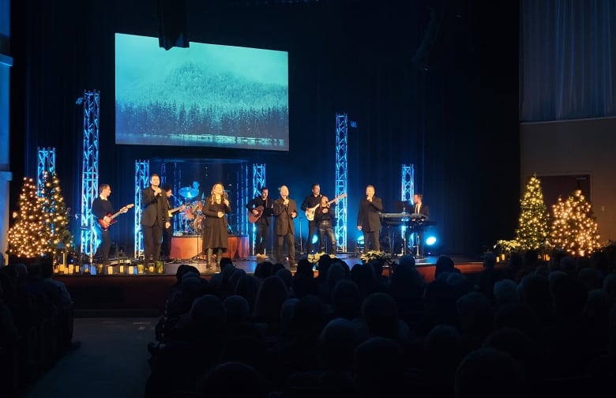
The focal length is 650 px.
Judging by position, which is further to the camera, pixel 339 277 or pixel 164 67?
pixel 164 67

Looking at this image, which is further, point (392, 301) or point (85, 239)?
point (85, 239)

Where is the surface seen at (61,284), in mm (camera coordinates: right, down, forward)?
(-2965, 1033, 7867)

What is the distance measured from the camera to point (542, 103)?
16.9 metres

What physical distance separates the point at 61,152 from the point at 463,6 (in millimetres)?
9121

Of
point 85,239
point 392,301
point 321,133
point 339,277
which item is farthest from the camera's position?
point 321,133

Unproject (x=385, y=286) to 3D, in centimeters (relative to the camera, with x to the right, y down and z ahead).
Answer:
(67, 76, 569)

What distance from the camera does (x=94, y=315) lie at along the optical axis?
10672mm

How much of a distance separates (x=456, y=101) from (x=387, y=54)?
7.19ft

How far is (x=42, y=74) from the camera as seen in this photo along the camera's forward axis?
46.8ft

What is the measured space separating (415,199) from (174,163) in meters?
5.90

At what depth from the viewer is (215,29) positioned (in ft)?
53.4

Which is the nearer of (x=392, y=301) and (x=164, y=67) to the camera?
(x=392, y=301)

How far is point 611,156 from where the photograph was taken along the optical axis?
632 inches

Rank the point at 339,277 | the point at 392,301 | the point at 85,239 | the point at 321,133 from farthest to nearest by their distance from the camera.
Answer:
the point at 321,133 → the point at 85,239 → the point at 339,277 → the point at 392,301

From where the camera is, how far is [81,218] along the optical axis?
45.5 ft

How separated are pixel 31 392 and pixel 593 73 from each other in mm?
14904

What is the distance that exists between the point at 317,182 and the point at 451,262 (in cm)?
1014

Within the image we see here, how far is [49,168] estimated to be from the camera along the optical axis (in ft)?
45.0

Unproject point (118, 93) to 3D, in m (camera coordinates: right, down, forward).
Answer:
(-4.25, -2.37, 14.68)

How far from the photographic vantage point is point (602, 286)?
518cm

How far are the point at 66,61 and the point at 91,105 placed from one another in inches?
48.2

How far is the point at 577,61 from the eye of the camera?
16.4 meters
